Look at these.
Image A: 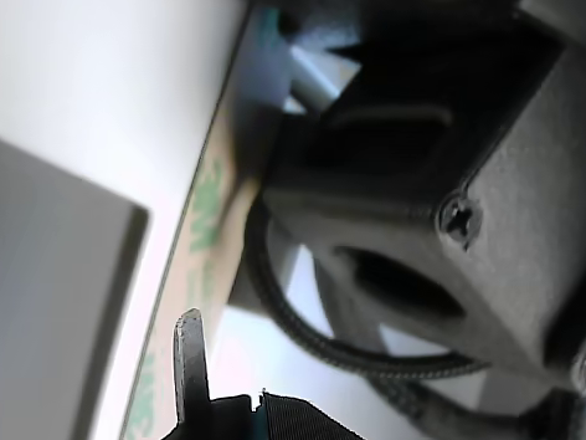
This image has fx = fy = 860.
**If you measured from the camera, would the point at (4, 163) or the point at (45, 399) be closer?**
The point at (4, 163).

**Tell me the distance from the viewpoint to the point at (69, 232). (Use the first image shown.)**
17.6 cm.

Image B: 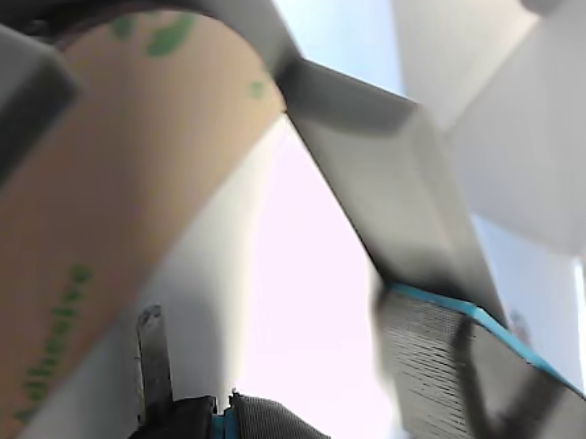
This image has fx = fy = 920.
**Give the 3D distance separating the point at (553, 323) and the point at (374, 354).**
20.5 cm.

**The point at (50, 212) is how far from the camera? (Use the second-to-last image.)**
16.9 cm.

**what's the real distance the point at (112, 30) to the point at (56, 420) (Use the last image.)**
4.9 cm.

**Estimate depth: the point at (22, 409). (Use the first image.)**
17.5 cm.

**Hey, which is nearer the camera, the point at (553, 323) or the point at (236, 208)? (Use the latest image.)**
The point at (236, 208).

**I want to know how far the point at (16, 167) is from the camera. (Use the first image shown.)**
15.6 cm.

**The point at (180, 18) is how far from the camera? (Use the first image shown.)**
18.9 cm.

